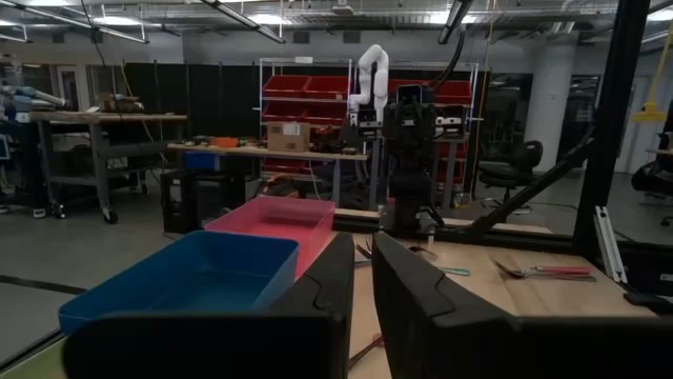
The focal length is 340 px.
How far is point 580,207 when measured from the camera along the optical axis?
2.256 feet

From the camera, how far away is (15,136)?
10.631 ft

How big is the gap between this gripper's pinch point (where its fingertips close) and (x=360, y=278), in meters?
0.47

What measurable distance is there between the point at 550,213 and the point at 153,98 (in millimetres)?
4754

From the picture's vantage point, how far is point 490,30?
4.33 meters

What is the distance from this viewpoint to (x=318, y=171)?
354.7 cm

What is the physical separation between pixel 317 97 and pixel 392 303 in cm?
383.6

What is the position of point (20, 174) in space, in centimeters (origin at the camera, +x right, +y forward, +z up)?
(-314.4, 332.3, 18.4)

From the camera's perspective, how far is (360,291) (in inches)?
20.44

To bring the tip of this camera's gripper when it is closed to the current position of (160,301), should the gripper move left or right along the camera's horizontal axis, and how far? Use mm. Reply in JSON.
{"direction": "left", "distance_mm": 255}

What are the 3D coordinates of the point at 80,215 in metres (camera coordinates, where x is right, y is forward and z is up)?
(-2.581, 3.360, -0.223)

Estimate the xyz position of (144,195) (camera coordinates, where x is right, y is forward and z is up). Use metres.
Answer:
(-2.398, 4.171, -0.029)

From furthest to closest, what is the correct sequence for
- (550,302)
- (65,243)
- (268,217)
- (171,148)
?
(171,148), (65,243), (268,217), (550,302)

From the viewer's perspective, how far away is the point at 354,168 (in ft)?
10.90

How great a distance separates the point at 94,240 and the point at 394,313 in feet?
11.14

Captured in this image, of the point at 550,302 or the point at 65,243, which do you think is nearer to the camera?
the point at 550,302

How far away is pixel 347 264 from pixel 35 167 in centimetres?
442.0

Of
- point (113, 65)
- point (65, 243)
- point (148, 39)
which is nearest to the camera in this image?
point (65, 243)

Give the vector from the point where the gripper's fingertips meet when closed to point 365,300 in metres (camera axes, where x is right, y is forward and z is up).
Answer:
(0.028, 0.383, -0.137)

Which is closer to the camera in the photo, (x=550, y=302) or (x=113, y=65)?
(x=550, y=302)

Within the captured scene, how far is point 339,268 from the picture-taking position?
78mm

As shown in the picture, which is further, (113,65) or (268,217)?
(113,65)

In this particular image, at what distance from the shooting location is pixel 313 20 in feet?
14.62

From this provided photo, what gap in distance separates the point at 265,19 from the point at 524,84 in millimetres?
3494

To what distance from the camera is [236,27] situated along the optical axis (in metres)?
4.65

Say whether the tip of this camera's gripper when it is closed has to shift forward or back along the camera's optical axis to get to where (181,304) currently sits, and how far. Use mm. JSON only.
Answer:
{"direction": "forward", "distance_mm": 346}

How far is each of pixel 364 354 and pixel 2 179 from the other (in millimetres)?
4546
